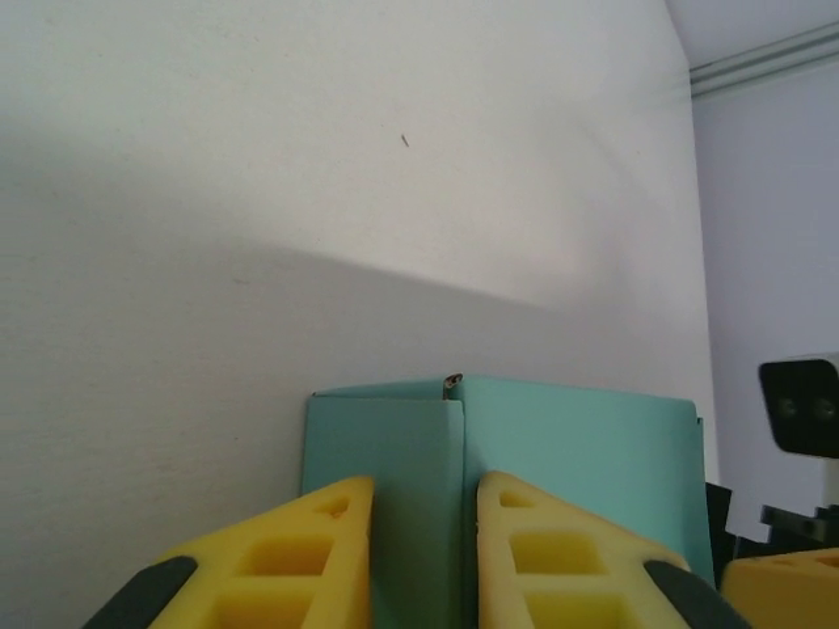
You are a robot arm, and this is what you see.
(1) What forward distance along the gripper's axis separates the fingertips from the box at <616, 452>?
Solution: 1.6 in.
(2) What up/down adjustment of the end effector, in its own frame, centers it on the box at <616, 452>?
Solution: The gripper should go 0.9 in down.
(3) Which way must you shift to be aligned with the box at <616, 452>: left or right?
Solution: It's right for the box at <616, 452>.
